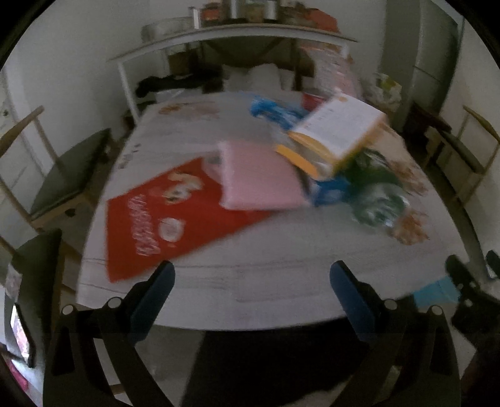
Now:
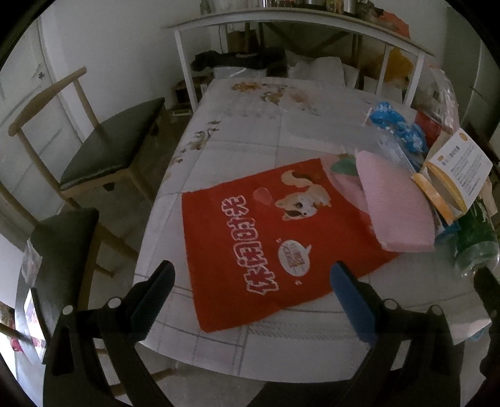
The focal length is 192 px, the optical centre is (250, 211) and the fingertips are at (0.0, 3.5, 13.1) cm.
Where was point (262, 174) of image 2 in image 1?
[158, 177]
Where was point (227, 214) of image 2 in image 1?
[131, 208]
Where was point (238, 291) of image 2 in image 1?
[133, 256]
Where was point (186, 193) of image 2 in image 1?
[109, 200]
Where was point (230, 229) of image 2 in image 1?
[132, 217]
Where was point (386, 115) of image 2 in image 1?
[259, 105]
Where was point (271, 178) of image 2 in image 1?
[162, 178]
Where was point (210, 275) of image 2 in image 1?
[117, 248]
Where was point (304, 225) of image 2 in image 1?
[179, 206]
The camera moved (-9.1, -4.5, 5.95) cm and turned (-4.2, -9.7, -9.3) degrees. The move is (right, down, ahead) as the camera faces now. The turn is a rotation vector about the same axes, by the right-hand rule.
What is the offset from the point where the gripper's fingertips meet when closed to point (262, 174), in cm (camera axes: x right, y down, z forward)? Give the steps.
In image 1: (158, 177)
Lens distortion: too large to triangulate
Estimated depth ~ 20.1 cm
Right of the camera = (x - centre x) * depth / focal length = (262 - 250) * 20.1 / 192 = 1.3 cm
Down from the camera = (y - centre y) * depth / focal length = (174 - 211) * 20.1 / 192 = -3.9 cm
From the fingertips = (right, down, depth) - fingertips = (1.3, -3.9, 20.1) - (0.0, 3.5, 13.1) = (1.3, -7.4, 7.0) cm
Between the fingers? no
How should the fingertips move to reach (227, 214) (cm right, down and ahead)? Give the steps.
In image 1: (131, 208)
Lens distortion: too large to triangulate
Estimated depth ~ 17.8 cm
Right of the camera = (x - centre x) * depth / focal length = (227 - 250) * 17.8 / 192 = -2.1 cm
Down from the camera = (y - centre y) * depth / focal length = (214 - 211) * 17.8 / 192 = 0.3 cm
From the fingertips = (right, down, depth) - fingertips = (-2.1, 0.3, 17.8) - (0.0, 3.5, 13.1) = (-2.1, -3.2, 4.7) cm
Between the fingers? no
